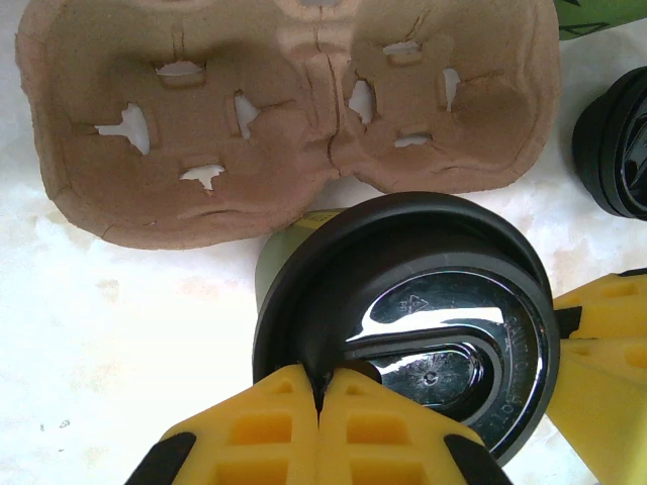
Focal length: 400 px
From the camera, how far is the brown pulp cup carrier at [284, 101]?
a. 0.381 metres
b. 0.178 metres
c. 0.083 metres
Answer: b
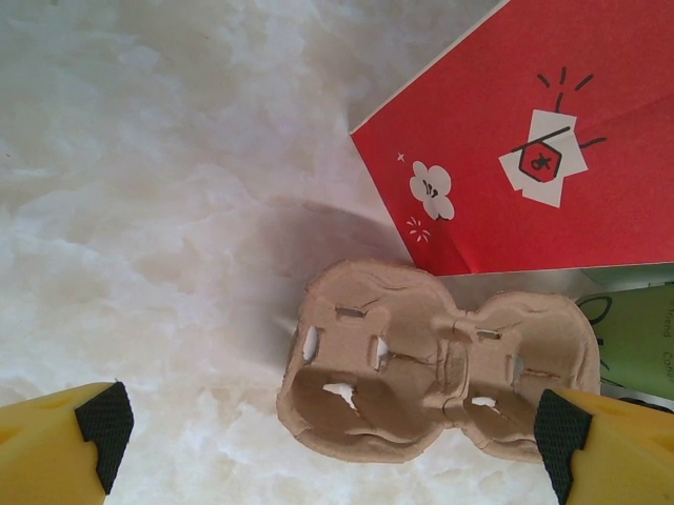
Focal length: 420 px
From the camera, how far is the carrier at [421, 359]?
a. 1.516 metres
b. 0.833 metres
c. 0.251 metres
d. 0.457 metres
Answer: c
